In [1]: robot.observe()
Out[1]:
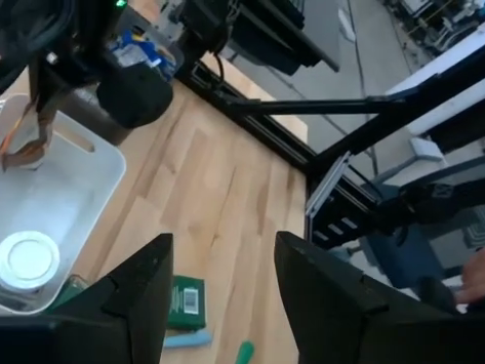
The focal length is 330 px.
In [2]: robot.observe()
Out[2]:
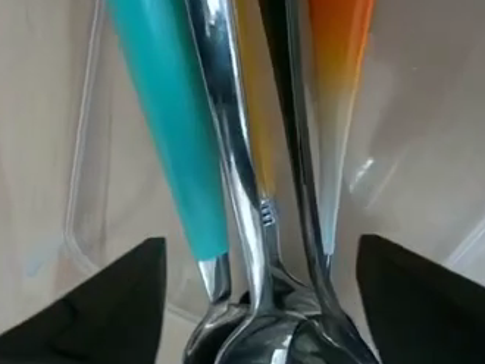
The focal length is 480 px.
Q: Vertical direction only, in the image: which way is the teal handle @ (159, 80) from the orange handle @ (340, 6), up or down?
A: Down.
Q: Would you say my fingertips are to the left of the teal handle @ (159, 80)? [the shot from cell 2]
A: No.
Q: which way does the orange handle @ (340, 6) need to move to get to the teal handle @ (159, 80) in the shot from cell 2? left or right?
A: Left.
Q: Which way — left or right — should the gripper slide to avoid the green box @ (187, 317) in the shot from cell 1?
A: Right.
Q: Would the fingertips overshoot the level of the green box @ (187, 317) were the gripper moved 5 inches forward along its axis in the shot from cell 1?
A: No.
